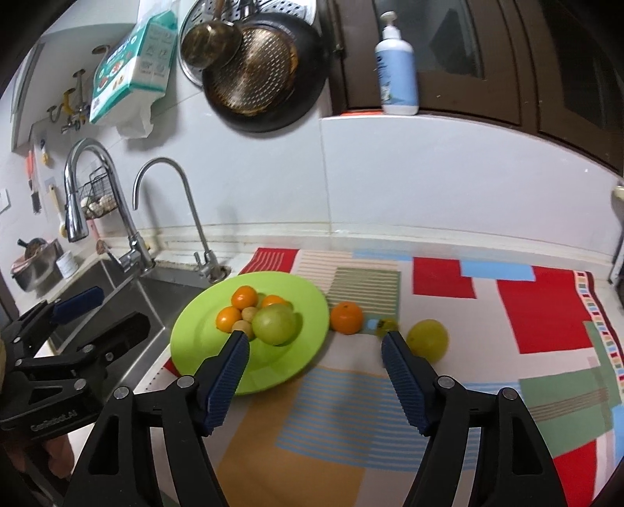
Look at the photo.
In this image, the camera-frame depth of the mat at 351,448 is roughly seven inches.
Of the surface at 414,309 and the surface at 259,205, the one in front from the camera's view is the surface at 414,309.
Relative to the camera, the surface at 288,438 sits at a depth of seven inches.
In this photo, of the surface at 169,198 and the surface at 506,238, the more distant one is the surface at 169,198.
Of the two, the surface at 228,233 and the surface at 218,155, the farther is the surface at 228,233.
